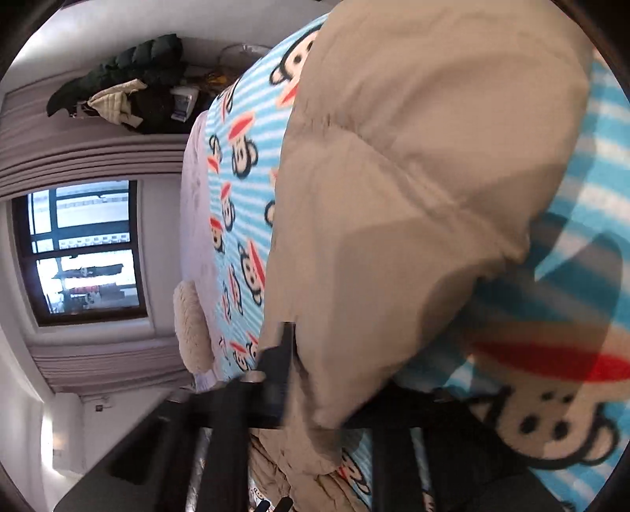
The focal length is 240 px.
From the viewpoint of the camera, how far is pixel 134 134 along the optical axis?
107.7 centimetres

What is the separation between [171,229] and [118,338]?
3.731 feet

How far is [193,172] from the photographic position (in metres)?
0.627

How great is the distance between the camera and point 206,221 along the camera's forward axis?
1.705 ft

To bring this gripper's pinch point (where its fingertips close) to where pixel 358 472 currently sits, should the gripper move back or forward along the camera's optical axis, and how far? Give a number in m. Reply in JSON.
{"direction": "forward", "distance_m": 0.037}

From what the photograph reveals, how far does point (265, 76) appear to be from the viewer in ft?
0.504

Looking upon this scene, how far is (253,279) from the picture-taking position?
0.265m

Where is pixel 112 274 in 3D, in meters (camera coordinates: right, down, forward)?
(-1.688, 0.057, 1.558)

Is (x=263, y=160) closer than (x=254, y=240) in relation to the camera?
Yes

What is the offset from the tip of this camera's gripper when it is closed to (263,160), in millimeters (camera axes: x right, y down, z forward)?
(-38, -126, 54)

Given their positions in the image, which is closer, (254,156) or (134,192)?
(254,156)

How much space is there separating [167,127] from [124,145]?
1.042ft

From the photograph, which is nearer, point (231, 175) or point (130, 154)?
point (231, 175)

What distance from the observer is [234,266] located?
0.331 m

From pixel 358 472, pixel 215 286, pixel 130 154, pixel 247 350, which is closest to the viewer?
pixel 358 472

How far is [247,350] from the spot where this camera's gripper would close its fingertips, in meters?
0.297

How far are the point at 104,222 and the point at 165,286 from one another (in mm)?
769

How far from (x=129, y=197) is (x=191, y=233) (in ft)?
3.867

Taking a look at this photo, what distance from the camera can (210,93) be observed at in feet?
3.667

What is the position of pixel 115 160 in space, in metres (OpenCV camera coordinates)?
(-1.243, -0.693, 1.058)

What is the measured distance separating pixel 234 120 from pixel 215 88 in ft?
4.345

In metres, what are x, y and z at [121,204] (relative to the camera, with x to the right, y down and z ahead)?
(-1.449, -0.489, 1.402)

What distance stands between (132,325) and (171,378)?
2.327ft

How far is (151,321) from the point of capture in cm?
174.9

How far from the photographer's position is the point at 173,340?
1.817 metres

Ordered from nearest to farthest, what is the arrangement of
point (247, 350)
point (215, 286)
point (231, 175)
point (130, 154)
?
point (231, 175)
point (247, 350)
point (215, 286)
point (130, 154)

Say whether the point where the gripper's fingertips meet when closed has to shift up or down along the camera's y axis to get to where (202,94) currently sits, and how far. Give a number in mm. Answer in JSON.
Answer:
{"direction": "up", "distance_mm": 1121}
